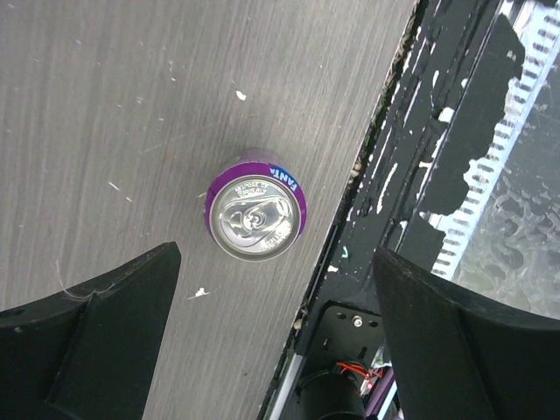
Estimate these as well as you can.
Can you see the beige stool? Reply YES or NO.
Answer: NO
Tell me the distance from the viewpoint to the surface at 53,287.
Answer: Approximately 32.7 cm.
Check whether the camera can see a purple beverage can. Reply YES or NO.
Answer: YES
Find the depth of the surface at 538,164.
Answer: About 32.5 cm from the camera.
